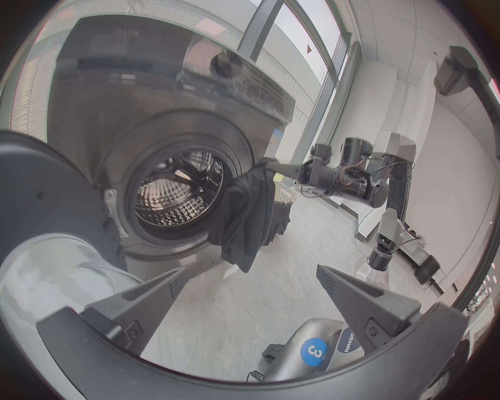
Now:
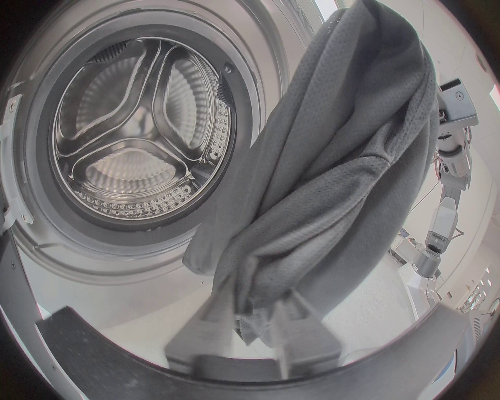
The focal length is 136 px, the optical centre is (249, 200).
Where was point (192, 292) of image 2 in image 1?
[206, 271]
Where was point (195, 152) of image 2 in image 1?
[203, 173]
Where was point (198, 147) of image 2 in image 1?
[205, 169]
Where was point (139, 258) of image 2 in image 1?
[179, 246]
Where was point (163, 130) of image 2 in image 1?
[180, 164]
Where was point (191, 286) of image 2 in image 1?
[206, 266]
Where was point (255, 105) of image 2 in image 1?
[232, 166]
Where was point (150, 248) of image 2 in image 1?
[184, 241]
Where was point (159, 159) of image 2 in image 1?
[179, 183]
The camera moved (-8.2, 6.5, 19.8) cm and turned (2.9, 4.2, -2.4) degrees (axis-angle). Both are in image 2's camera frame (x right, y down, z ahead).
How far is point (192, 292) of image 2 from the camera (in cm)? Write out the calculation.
Match in image 1: (206, 271)
Lens distortion: too large to triangulate
Depth by eye: about 39.6 cm
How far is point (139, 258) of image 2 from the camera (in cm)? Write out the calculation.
Match in image 1: (179, 246)
Lens distortion: too large to triangulate
Depth by eye: about 17.4 cm
